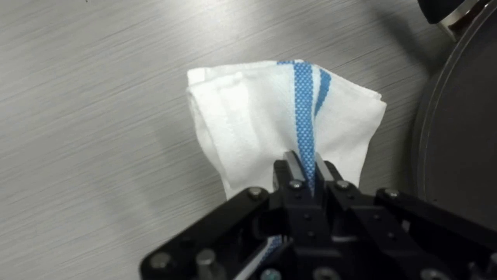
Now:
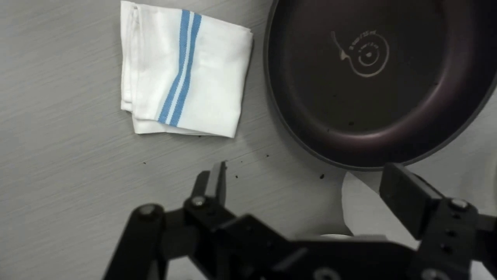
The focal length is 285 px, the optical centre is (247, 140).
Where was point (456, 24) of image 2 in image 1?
out of view
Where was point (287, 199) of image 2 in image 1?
out of view
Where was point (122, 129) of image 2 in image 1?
hidden
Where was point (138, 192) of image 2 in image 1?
out of view
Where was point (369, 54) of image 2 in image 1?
out of view
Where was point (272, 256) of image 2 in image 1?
on the gripper
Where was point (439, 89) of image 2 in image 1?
out of view
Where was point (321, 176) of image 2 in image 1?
out of view
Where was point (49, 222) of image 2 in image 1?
out of view
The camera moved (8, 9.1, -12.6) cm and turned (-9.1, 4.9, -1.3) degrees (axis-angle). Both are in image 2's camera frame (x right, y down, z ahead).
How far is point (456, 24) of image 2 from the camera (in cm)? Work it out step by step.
In image 1: out of view, so can't triangulate
Depth ~ 37.6 cm
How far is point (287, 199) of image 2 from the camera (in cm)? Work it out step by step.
In image 1: out of view, so can't triangulate
Depth ~ 44.9 cm
